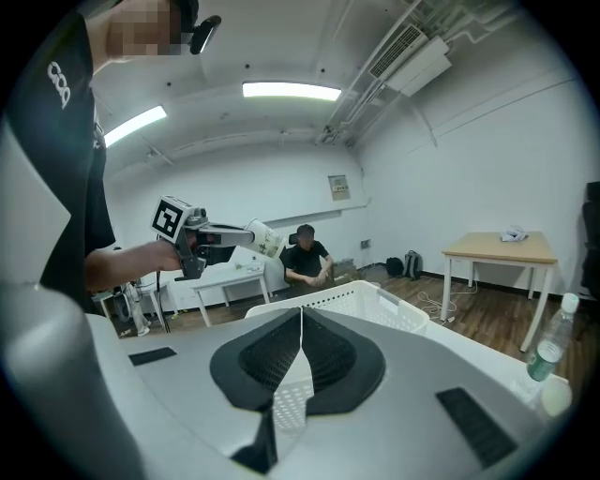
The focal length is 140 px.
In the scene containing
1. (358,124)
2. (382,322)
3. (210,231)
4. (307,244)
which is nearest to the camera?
(210,231)

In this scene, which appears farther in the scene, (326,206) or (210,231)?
(326,206)

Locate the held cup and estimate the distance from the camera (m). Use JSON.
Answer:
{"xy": [266, 238], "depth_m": 0.291}

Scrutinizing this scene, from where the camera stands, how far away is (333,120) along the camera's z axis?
2.27 meters

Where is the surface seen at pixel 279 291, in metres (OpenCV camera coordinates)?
(-0.427, 1.042, 2.749)

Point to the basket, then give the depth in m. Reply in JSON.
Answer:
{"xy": [367, 298], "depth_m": 0.379}

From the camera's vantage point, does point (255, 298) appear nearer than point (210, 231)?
No

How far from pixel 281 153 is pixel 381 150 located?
2.01 metres

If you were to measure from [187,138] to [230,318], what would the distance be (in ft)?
10.74

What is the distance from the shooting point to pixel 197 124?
166.5 centimetres

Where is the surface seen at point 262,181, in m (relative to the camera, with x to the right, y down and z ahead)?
(-0.757, -1.130, 2.590)

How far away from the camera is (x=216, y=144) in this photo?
220.6 cm

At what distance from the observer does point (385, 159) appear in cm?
230.1

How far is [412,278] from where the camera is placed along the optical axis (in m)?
2.03

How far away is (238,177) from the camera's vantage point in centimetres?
248.9

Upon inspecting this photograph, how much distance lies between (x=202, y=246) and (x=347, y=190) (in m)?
3.20

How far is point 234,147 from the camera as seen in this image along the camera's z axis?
96.12 inches

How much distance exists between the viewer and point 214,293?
2.44 meters

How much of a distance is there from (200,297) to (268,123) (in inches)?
120.60
